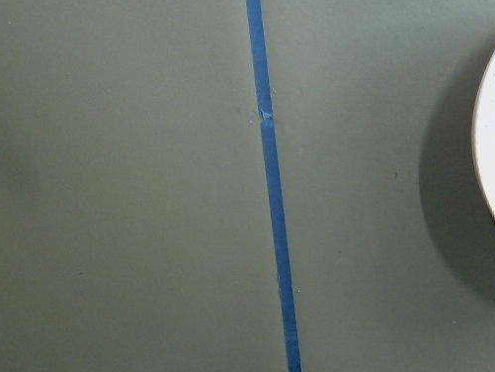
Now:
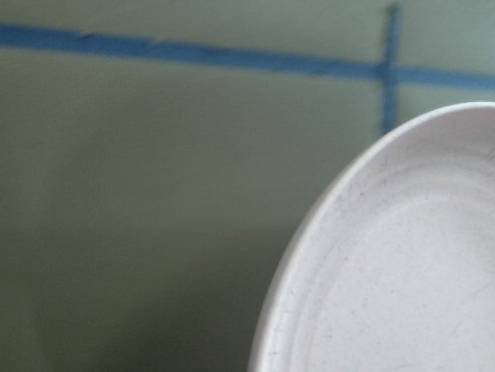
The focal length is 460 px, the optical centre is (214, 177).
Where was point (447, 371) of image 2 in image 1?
out of view
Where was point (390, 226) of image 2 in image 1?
out of view
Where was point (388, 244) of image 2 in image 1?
out of view
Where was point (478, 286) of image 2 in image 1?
out of view
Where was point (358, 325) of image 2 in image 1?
out of view
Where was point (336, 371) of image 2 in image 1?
out of view
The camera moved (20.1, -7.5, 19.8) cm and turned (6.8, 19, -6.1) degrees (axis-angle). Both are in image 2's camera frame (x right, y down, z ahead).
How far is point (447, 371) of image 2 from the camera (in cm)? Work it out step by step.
Same point in image 1: out of view, so can't triangulate
Estimated depth ≈ 20.6 cm
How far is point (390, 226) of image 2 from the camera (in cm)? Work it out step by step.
Same point in image 1: out of view, so can't triangulate
Estimated depth ≈ 19.8 cm
